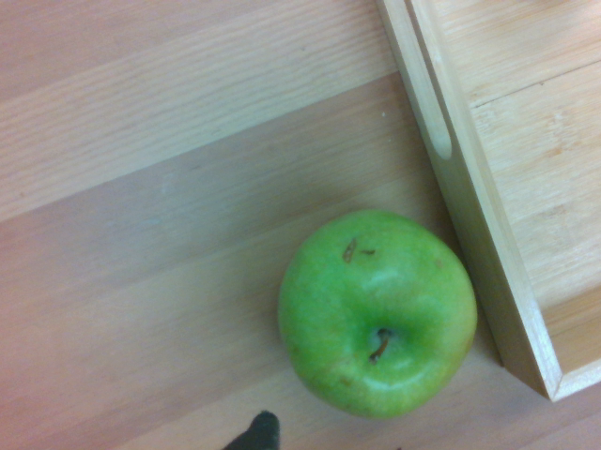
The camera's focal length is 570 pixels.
- How far is it from the light wooden tray @ column 498, row 141 over to the yellow-green apple @ column 377, row 312?
(A) 9.5 inches (B) 4.3 inches
- B
- Tell me if the light wooden tray @ column 498, row 141 is farther away than the yellow-green apple @ column 377, row 312.
(A) Yes (B) No
- A
- If I drew a straight line from point column 445, row 423 to point column 91, row 202, how long would it be?
(A) 4.2 inches (B) 6.9 inches
- B
